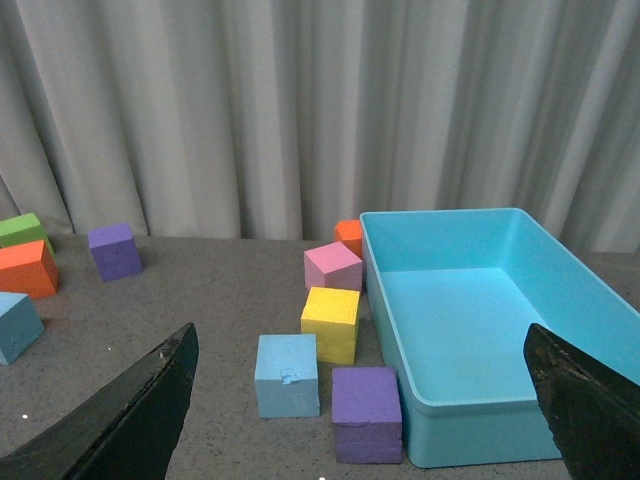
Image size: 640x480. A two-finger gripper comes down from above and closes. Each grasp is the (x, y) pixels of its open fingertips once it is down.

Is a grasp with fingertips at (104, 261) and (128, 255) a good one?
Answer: No

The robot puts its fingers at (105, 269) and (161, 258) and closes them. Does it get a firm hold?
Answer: No

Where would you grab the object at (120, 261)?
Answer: [[86, 259], [142, 244]]

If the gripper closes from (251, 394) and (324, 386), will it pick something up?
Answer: Yes

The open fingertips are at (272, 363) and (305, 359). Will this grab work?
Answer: No

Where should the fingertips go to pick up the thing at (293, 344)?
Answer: [[249, 379], [326, 375]]

